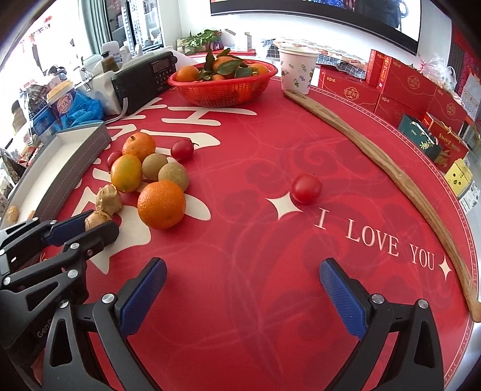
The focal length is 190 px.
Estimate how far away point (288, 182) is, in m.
0.155
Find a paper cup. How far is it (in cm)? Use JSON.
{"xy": [298, 63], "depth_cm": 22.1}
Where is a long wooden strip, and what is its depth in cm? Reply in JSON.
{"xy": [366, 146], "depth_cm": 17.5}
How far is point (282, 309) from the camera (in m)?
0.099
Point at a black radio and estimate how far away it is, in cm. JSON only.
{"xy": [142, 79], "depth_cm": 24.6}
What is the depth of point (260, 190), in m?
0.151
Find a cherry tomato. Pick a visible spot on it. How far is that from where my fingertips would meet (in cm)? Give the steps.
Where the fingertips would meet: at (243, 257), depth ≈ 12.9 cm
Cherry tomato: at (306, 186), depth ≈ 13.0 cm
Forward = object depth − fingertip depth = 13.0 − 12.9 = 0.1 cm
Right of the fingertips ≈ 4.6 cm
Down from the fingertips ≈ -5.1 cm
Distance = √(forward² + right² + down²) = √(0.1² + 4.6² + (-5.1)²) = 6.9 cm
